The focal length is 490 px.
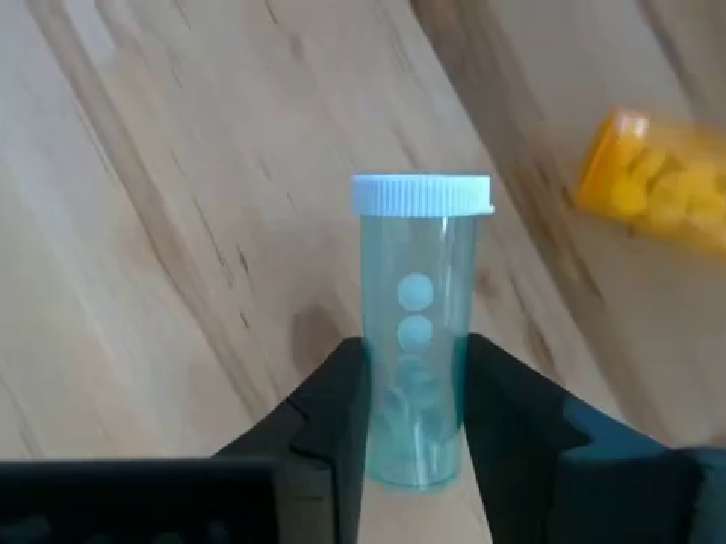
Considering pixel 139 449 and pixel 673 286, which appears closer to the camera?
pixel 673 286

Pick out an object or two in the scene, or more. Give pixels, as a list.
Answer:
- clear bottle (413, 324)

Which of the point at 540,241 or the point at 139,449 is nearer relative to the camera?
the point at 540,241

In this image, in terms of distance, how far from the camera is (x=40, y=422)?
0.165 metres

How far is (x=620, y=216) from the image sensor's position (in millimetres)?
110

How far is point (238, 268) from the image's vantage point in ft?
0.455

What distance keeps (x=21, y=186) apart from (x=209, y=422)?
96mm

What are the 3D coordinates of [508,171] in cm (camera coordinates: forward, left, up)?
(11.7, -3.5, 2.4)

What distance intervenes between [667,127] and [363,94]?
70 mm

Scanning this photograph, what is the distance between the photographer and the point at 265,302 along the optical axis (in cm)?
13.8

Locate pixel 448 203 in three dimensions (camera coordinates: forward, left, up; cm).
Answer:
(8.7, -1.5, 1.2)

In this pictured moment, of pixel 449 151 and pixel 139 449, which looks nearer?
pixel 449 151

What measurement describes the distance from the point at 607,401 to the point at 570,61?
8.1 cm

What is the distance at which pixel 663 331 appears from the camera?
0.370 ft

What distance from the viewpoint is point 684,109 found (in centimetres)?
10.5

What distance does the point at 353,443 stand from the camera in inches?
3.00

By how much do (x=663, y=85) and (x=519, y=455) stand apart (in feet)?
0.290

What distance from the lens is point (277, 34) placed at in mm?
127
